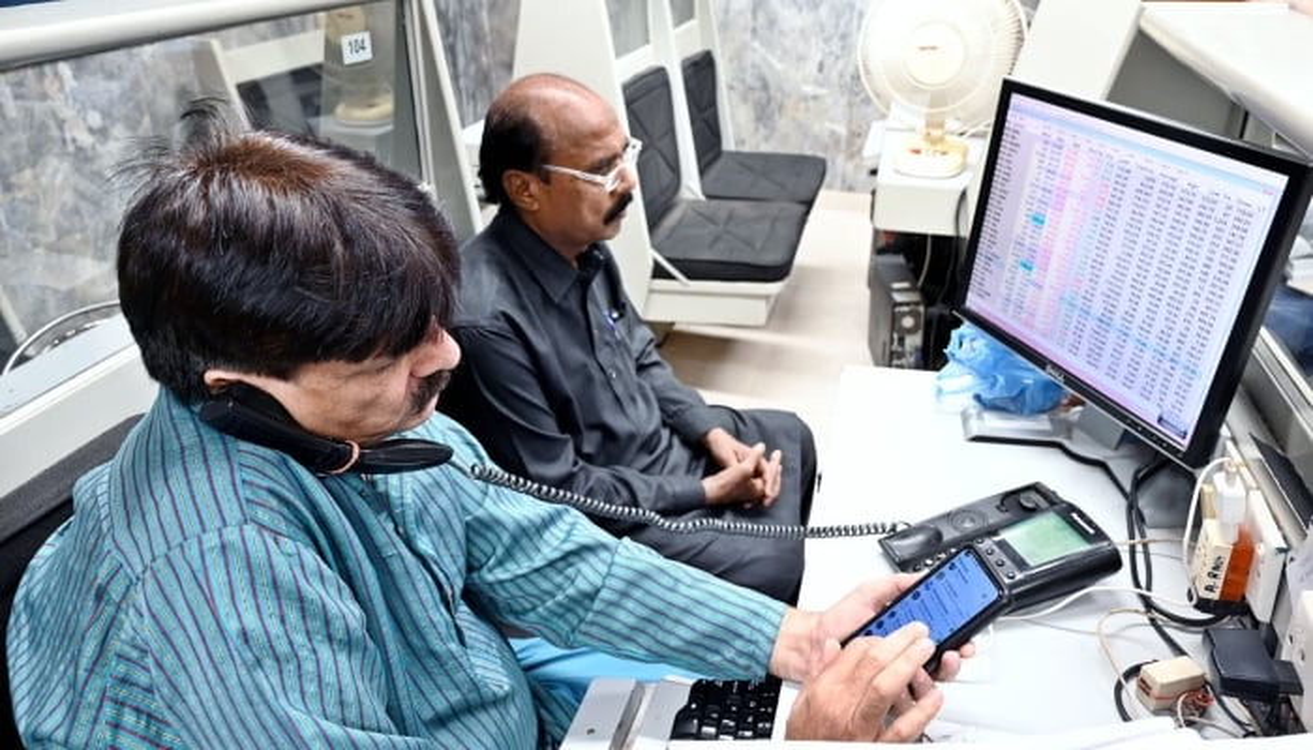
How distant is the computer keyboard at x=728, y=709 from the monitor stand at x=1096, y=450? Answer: 55 centimeters
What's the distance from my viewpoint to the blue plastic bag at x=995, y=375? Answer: 145 centimeters
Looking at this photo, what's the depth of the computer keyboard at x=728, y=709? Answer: 107 centimeters
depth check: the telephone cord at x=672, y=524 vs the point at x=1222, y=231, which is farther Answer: the telephone cord at x=672, y=524
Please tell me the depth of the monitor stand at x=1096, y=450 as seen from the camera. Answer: 137 centimeters
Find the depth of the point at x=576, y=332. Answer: 165 centimeters
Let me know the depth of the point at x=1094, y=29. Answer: 161 centimeters
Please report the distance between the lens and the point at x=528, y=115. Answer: 163 centimeters
